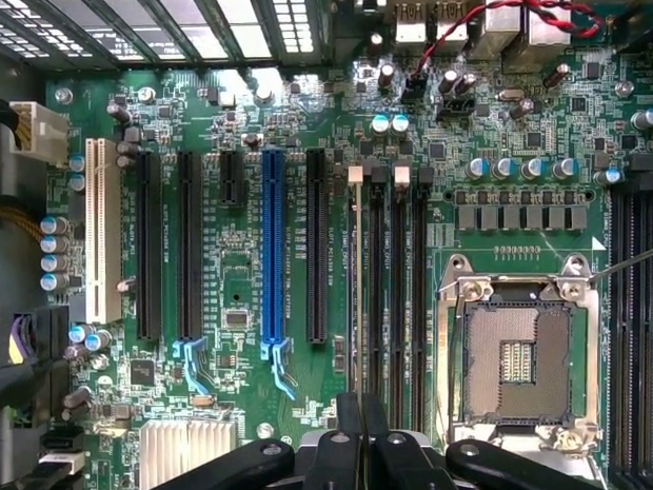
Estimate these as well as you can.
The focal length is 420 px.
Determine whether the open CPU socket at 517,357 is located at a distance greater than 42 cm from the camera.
No

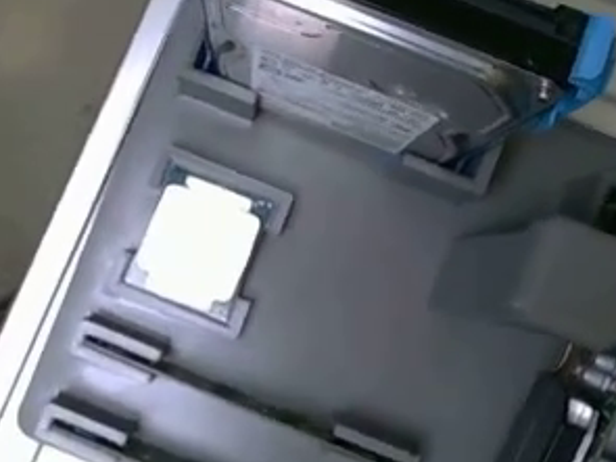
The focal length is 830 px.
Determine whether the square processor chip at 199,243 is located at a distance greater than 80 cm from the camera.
No

